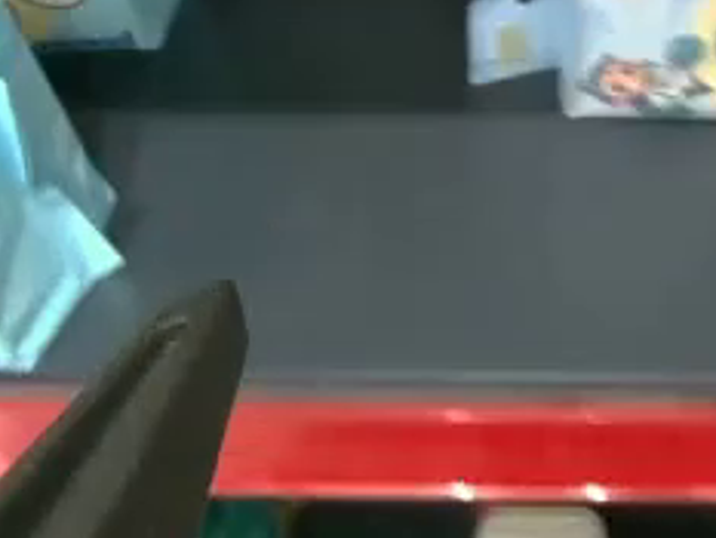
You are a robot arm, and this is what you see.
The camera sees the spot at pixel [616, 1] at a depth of 38 cm.
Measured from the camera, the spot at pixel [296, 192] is 43 cm away.
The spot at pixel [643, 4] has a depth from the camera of 37 cm.
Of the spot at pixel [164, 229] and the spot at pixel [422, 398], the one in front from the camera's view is the spot at pixel [422, 398].
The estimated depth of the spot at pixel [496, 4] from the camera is 42 cm.
